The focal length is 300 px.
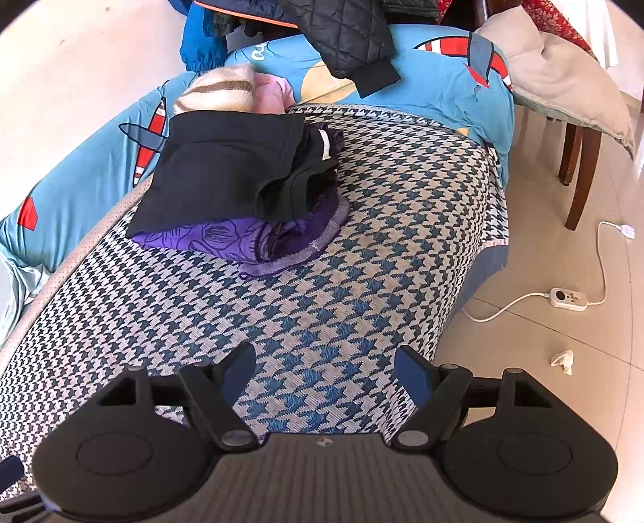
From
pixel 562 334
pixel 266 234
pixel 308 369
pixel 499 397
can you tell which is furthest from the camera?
pixel 562 334

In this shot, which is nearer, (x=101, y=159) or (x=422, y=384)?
(x=422, y=384)

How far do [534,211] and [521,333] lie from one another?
449 mm

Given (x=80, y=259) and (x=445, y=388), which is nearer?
(x=445, y=388)

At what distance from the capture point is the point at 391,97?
42.5 centimetres

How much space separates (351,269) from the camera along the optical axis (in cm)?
28.2

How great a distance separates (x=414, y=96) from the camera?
0.40 metres

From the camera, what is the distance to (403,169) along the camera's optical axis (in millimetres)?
352

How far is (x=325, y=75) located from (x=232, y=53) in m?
0.27

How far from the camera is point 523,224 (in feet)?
2.42

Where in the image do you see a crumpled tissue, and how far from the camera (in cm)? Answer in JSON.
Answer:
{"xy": [564, 360], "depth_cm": 47.1}

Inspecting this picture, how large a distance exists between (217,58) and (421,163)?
52.5 centimetres

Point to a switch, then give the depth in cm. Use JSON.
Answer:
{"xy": [568, 297], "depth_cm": 55.7}

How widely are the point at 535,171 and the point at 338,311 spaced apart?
108.6 centimetres

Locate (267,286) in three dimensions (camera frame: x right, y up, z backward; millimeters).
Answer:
(-55, -7, -289)

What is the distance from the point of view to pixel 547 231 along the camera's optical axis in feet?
2.32

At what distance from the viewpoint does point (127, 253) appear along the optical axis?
388mm

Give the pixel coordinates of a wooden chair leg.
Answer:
[583, 181]

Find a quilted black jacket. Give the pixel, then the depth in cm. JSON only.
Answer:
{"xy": [342, 31], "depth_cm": 29.8}

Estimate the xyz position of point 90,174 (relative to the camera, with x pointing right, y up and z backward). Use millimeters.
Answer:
(-460, 207, -432)

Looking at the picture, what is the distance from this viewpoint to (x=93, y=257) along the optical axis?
1.362 feet
